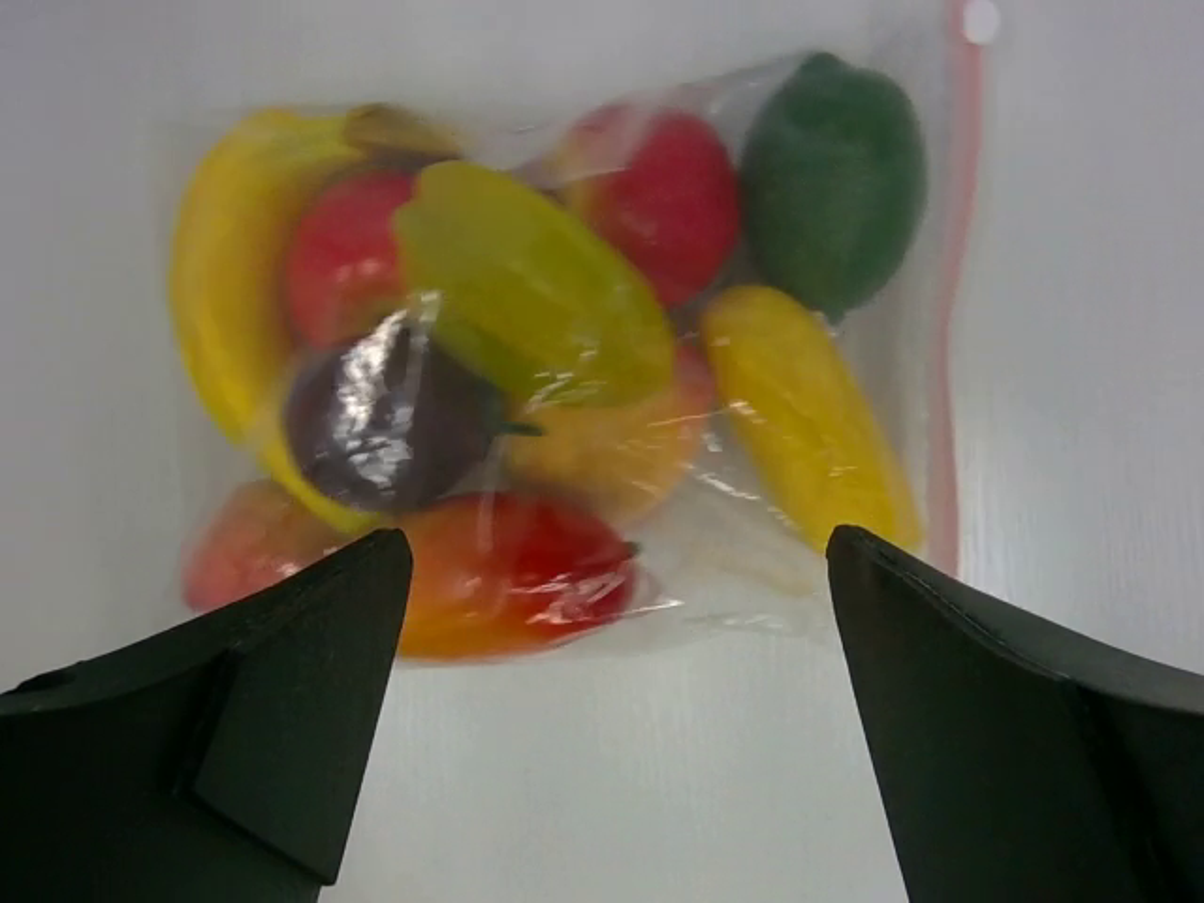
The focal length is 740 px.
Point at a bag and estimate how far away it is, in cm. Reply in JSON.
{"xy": [616, 348], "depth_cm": 22.6}
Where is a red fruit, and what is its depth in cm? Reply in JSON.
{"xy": [341, 262], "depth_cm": 24.9}
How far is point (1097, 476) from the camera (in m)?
0.304
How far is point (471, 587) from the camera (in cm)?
23.4
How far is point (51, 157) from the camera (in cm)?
33.6
